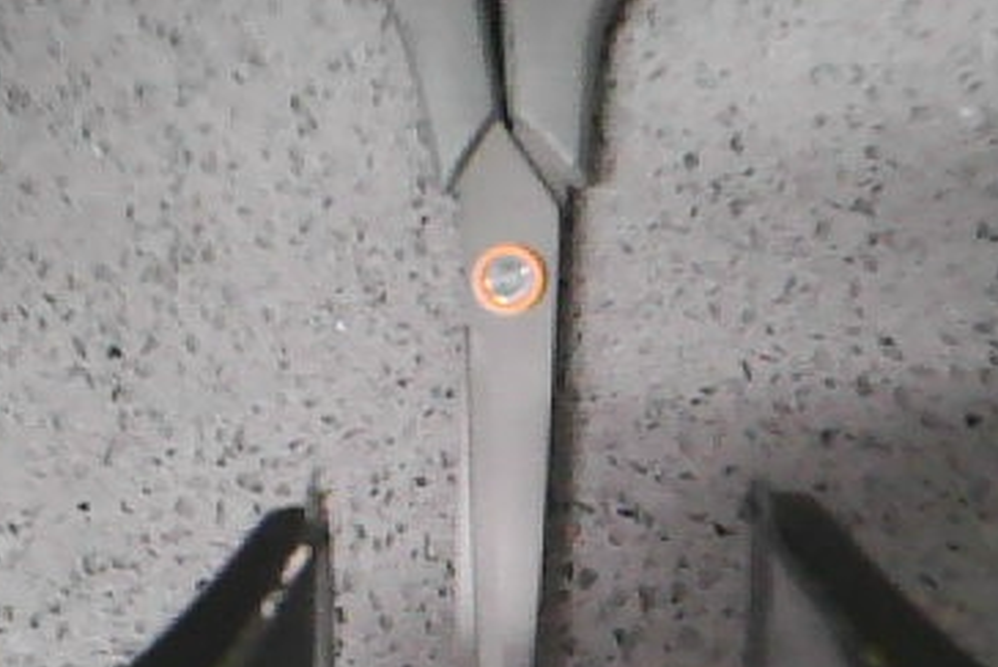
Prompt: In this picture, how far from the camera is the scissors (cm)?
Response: 20.7 cm

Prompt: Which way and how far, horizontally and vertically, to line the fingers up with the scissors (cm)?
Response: 0.4 cm to the left; 1.9 cm up

